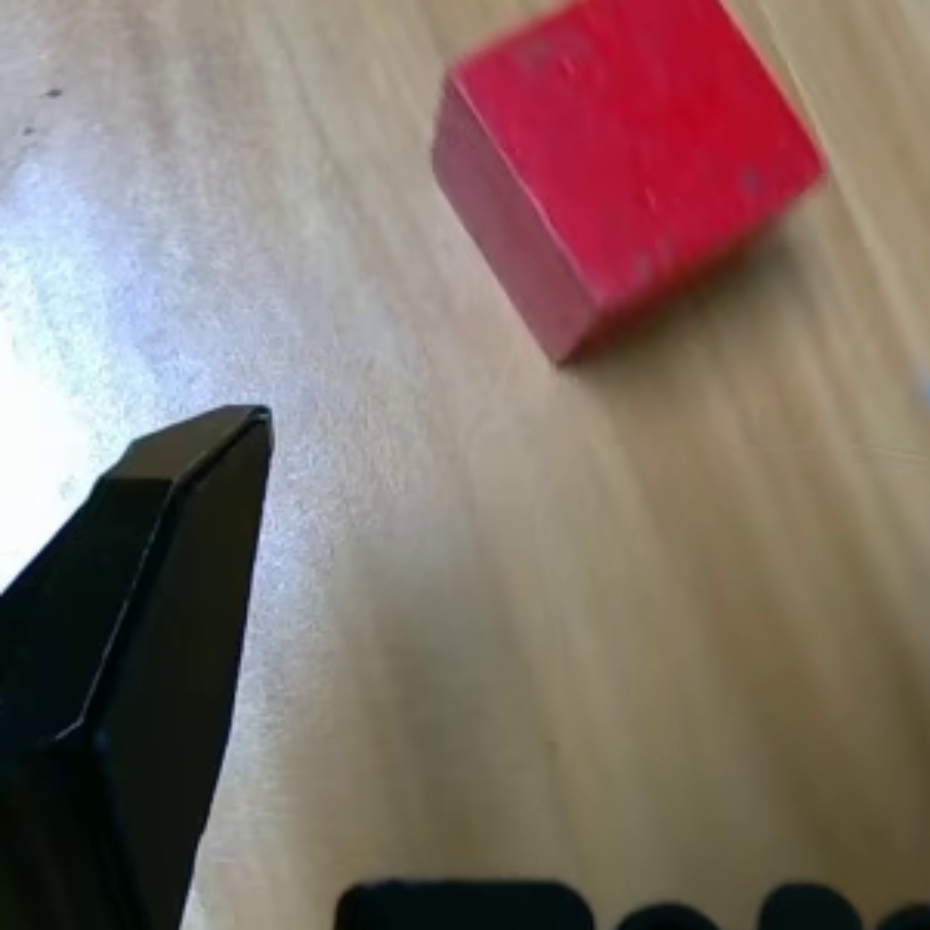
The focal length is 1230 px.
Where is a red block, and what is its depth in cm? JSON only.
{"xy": [625, 146], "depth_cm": 16.5}
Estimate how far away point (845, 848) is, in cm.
18.5
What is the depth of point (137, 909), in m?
0.087
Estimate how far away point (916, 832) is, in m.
0.187
